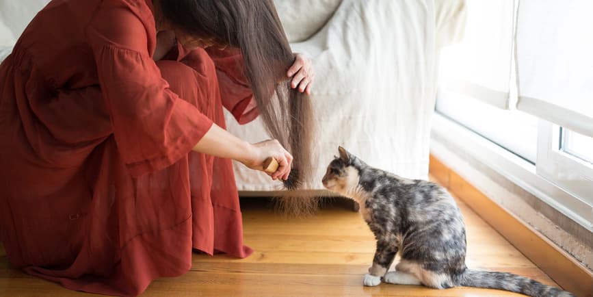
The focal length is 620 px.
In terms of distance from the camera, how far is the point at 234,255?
1.62m

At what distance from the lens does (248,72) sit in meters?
1.18

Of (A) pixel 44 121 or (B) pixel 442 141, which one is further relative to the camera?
(B) pixel 442 141

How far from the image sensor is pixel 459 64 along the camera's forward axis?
6.91ft

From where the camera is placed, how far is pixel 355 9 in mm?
1853

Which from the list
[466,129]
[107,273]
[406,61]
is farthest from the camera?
[466,129]

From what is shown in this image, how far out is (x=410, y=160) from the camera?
72.4 inches

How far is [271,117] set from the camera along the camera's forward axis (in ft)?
4.18

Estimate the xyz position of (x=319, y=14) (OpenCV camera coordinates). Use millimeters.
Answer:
(74, -425, 1982)

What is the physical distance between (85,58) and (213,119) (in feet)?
1.13

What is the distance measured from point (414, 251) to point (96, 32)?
0.81 meters

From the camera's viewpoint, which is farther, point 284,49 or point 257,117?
point 257,117

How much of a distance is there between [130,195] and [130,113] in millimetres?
353

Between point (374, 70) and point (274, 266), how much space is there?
24.0 inches

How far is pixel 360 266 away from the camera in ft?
5.14

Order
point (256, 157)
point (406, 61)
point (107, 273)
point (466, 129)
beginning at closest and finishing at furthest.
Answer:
point (256, 157) → point (107, 273) → point (406, 61) → point (466, 129)

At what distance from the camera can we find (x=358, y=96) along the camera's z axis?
5.69ft

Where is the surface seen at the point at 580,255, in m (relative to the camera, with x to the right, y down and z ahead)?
(0.63, 0.24, 1.39)

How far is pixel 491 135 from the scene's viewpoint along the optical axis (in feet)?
7.02

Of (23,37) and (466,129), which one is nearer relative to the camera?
(23,37)

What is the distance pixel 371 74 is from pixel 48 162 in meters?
0.87

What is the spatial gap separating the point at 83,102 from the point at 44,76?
11 cm

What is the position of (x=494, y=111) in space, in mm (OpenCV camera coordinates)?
(687, -129, 2156)
